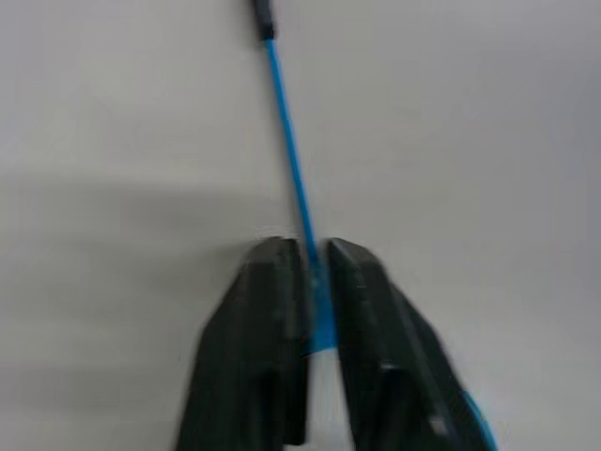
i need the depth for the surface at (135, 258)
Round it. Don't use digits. Four inches.
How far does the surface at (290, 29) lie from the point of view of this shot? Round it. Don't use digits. Four inches.
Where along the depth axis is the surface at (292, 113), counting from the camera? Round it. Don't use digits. Four inches.
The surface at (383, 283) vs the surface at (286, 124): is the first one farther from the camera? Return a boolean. False
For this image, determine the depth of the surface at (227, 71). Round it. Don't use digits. Four inches.
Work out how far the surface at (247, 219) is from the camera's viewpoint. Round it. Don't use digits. Four inches.
